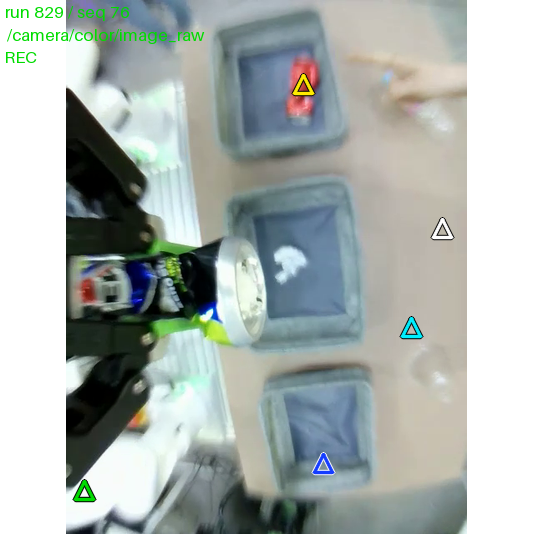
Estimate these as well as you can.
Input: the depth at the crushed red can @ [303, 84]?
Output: 473 mm
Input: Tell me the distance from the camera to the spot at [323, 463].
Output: 603 mm
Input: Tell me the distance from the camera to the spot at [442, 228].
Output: 498 mm
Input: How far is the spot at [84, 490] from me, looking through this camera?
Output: 395 mm
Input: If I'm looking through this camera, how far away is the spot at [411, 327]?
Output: 538 mm
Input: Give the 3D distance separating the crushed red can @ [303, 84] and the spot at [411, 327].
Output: 502 mm
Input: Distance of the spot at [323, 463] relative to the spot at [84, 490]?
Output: 532 mm
